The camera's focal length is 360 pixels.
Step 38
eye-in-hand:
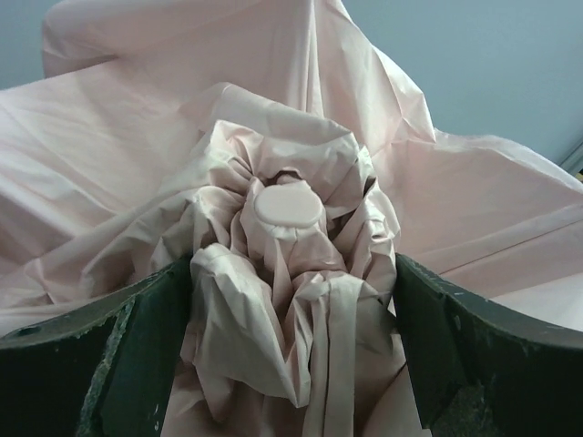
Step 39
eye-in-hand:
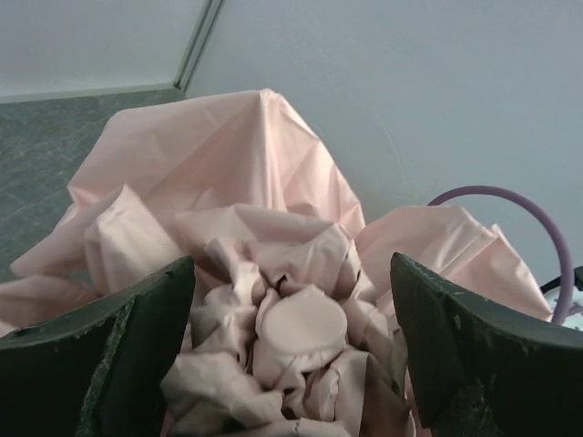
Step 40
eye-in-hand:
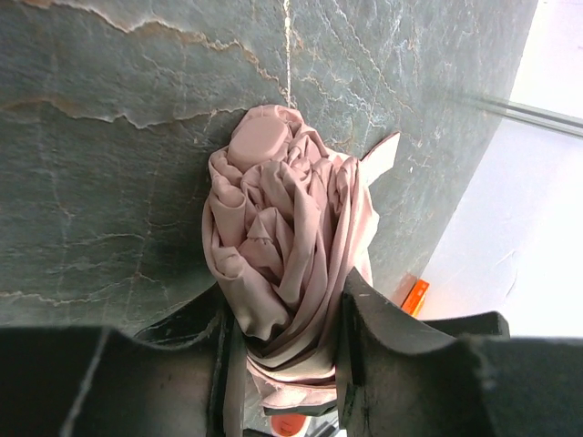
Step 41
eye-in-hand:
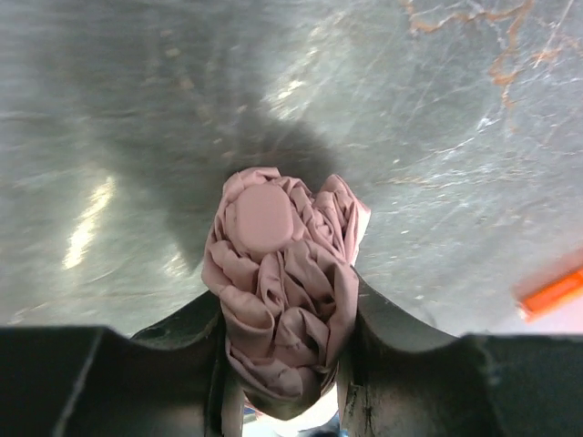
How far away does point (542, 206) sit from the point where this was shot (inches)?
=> 9.8 inches
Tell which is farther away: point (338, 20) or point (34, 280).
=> Point (34, 280)
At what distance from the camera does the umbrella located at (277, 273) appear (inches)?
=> 3.7 inches
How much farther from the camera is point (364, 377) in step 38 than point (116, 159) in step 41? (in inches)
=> 1.6 inches
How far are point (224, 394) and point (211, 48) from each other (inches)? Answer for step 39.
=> 34.9 inches
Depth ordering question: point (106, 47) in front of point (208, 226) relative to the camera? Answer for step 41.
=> Yep
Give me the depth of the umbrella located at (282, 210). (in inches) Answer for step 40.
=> 4.2 inches
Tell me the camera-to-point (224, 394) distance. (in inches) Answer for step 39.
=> 4.0 inches
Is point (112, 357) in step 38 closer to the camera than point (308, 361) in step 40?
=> Yep
